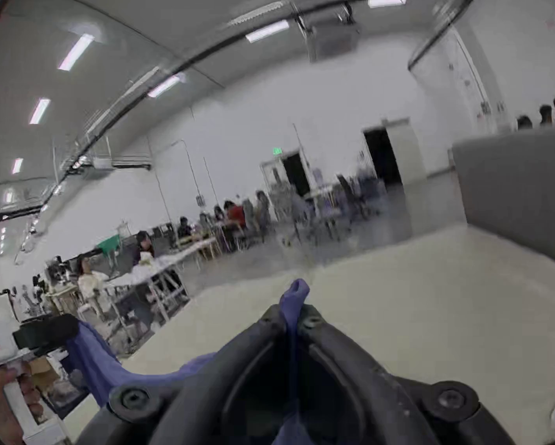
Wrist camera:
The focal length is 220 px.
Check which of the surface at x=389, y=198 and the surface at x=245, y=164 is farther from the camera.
surface at x=245, y=164
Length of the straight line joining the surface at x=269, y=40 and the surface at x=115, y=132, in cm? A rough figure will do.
659
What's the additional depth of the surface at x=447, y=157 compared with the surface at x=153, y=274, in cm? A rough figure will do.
406
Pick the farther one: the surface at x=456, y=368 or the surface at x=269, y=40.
surface at x=269, y=40
